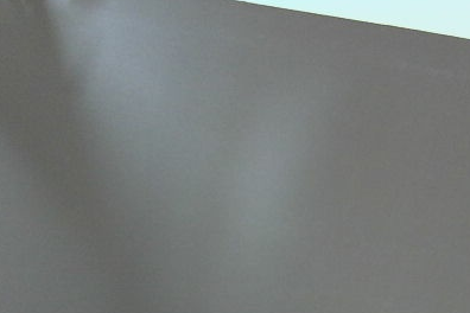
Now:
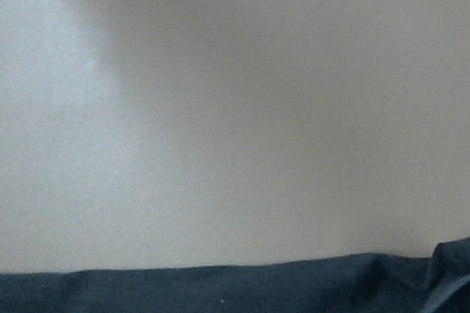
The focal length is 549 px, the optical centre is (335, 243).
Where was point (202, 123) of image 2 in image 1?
[25, 263]
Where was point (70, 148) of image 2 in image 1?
out of view
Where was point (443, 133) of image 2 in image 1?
out of view
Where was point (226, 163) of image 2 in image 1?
[31, 312]
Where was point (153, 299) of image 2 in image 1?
out of view
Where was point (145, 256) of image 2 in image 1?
out of view
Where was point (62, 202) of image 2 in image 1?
out of view
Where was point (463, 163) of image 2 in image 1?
out of view
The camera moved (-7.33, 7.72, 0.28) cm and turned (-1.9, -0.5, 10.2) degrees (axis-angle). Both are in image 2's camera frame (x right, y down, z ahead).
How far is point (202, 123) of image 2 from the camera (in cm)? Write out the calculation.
Same point in image 1: (25, 263)
Lens distortion: small
With the camera's turn undone = (25, 263) rotated by (1.9, 0.5, -10.2) degrees = (39, 299)
Parallax in y = 299 − 123 = 176 px
Pixels from centre = 299 − 243 = 56 px
Depth = (focal length × move down − pixels from centre × move ahead) ÷ parallax = (549 × 7.72 − 56 × 0.28) ÷ 176 = (4238.28 − 15.68) ÷ 176 = 4222.6 ÷ 176 = 24.0 cm
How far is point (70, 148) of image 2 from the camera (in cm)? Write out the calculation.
Same point in image 1: out of view, so can't triangulate
Estimated depth ≈ 23.2 cm
